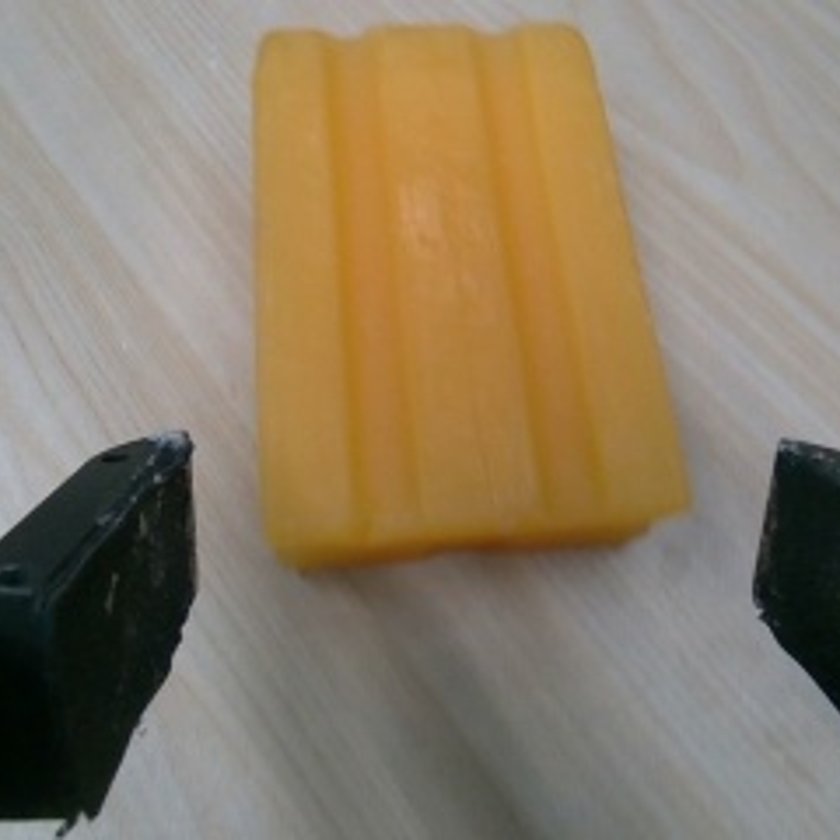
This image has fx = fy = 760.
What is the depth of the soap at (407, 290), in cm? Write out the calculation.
Real size ≈ 7.1 cm
Opposite edges: (257, 304), (640, 269)
Size in the image = √((640 - 257)² + (304 - 269)²) = 385 px
Depth = focal length × real size / size in the image = 760 × 7.1 / 385 = 14.0 cm
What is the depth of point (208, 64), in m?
0.19
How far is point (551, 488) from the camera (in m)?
0.13
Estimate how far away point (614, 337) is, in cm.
13.7
